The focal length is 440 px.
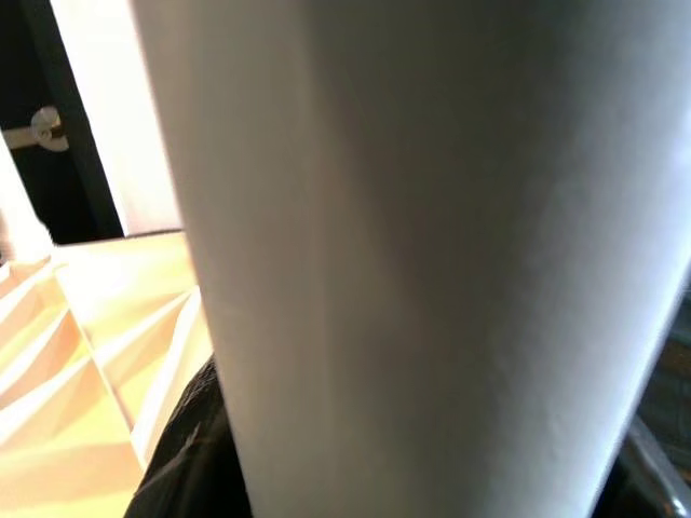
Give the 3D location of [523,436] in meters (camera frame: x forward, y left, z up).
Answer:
(0.058, -0.023, -0.025)

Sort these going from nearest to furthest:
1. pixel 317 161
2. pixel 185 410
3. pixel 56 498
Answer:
pixel 317 161 → pixel 185 410 → pixel 56 498

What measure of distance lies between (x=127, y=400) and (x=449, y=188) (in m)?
0.262

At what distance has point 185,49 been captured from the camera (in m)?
0.047

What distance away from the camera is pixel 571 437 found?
0.060m

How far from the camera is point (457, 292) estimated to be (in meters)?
0.050

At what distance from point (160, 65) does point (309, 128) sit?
20 mm

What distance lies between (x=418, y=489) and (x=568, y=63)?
0.057m

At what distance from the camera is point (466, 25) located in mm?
40

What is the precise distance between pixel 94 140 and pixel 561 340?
0.619 m

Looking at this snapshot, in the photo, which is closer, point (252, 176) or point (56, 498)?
point (252, 176)

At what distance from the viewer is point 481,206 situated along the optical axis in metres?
0.046

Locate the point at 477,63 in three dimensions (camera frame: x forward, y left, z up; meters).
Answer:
(0.041, -0.012, 0.018)

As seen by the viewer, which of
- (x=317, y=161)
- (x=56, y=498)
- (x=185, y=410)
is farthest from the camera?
(x=56, y=498)

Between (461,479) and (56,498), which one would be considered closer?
(461,479)

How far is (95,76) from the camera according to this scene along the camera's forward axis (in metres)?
0.543

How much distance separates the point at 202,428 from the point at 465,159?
53 mm

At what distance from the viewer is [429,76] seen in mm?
42

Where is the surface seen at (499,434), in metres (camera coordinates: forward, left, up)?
(0.058, -0.020, -0.024)

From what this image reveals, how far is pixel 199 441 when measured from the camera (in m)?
0.063

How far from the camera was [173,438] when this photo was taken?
0.210ft
